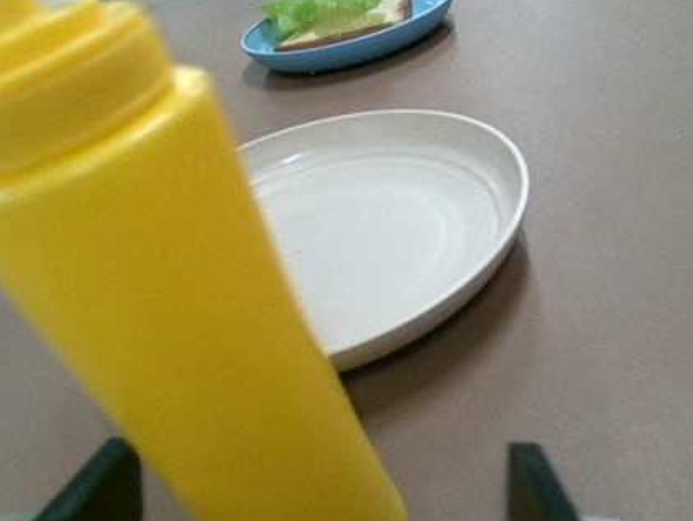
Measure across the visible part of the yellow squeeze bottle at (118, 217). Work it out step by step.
True size ≈ 4.3 cm
Opposite edges: (15, 300), (227, 131)
Apparent size = sqrt((227 - 15)^2 + (300 - 131)^2) = 271 px
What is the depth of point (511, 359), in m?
0.220
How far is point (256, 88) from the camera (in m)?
0.537
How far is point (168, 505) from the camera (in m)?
0.203
